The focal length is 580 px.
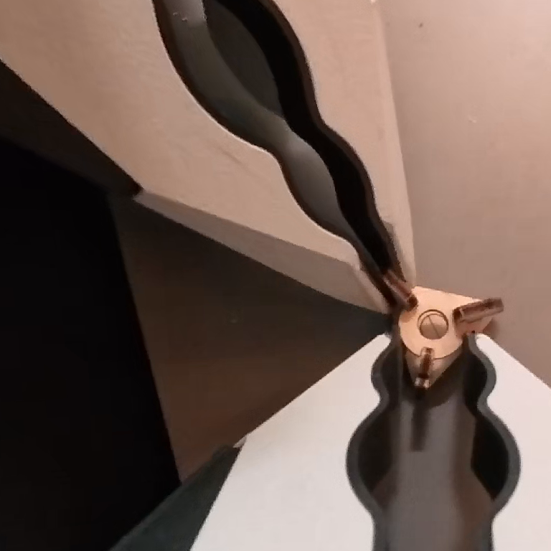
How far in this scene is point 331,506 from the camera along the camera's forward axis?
8.0 cm

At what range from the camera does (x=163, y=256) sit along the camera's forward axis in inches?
7.18

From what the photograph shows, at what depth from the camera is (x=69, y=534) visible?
162 mm

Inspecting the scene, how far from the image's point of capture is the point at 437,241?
158 mm

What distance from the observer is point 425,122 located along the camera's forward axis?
0.541 ft

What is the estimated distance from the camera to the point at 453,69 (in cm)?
16.5

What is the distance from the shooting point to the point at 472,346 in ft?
0.39

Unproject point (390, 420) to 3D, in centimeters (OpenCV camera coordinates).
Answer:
(3.2, 4.0, 15.3)

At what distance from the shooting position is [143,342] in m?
0.19

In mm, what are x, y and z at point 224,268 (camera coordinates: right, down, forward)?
(-11, 0, 176)

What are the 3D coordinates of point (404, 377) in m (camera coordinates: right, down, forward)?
(0.036, 0.028, 0.153)

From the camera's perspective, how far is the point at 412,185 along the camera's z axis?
163 mm
